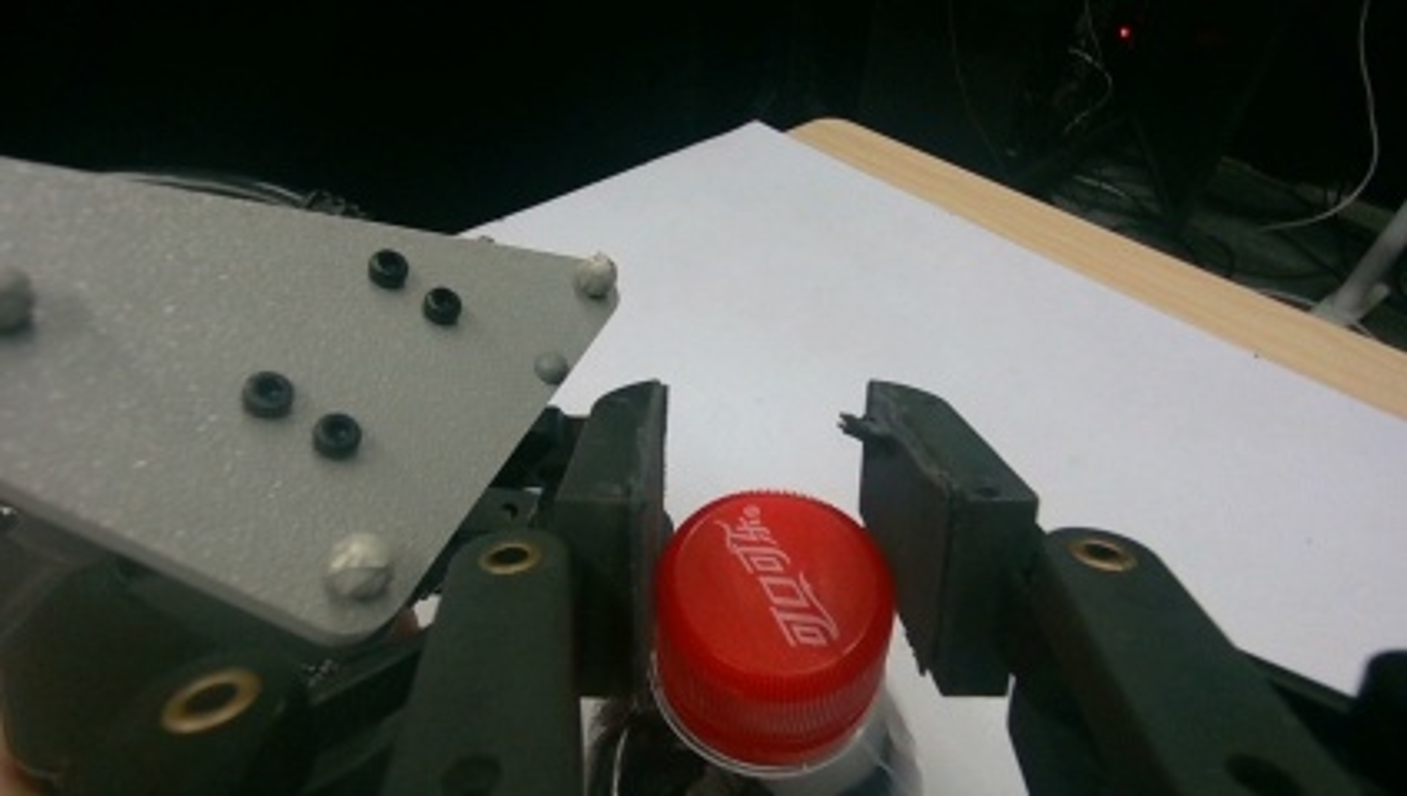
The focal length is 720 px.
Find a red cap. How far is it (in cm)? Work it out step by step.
Position in the image: (774, 588)
Endpoints: (658, 630), (890, 630)
Apparent size = 890 − 658 = 232 px
Real size ≈ 3.1 cm
Distance from the camera = focal length × real size ÷ apparent size = 720 × 3.1 ÷ 232 = 9.6 cm
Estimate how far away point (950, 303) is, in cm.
42.5
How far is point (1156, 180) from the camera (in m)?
1.602
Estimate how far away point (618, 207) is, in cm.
51.3
